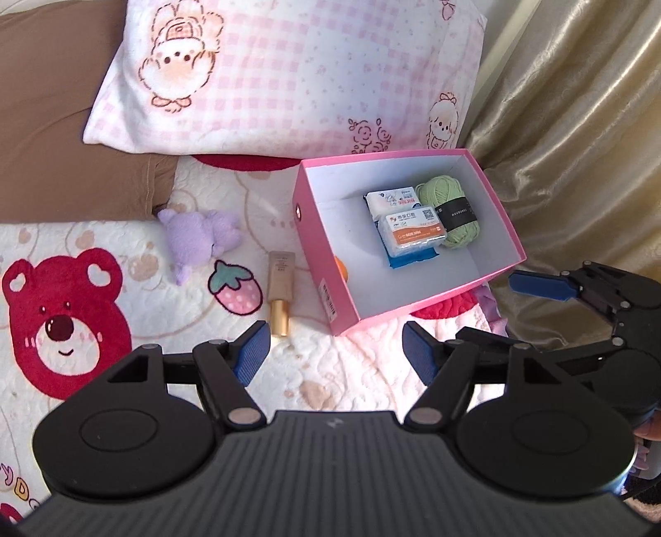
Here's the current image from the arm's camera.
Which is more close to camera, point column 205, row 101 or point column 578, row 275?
Point column 578, row 275.
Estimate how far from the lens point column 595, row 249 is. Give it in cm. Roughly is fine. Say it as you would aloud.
Fifty centimetres.
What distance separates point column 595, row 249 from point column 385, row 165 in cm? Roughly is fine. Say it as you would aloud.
Fifty-two centimetres.
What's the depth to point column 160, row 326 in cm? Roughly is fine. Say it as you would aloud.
Thirty-four centimetres.
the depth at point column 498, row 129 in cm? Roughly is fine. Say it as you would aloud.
Sixty-three centimetres.
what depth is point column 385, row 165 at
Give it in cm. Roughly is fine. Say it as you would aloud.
Forty-two centimetres.
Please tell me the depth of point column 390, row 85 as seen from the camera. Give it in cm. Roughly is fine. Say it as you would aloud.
Forty-three centimetres.
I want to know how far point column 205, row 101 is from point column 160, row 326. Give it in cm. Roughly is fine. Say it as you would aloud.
Twenty-eight centimetres.
